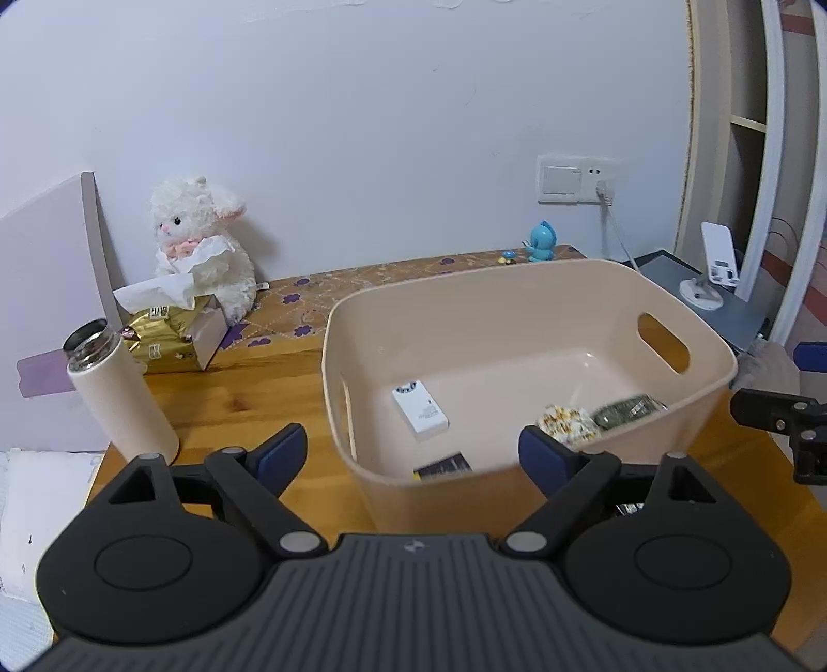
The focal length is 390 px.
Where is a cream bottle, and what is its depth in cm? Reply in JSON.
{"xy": [119, 392], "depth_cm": 25.8}
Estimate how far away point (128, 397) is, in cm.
26.8
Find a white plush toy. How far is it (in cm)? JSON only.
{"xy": [201, 249], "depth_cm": 46.9}
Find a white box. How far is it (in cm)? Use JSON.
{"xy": [419, 409], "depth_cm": 35.2}
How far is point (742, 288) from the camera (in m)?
0.605
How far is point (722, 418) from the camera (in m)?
0.311
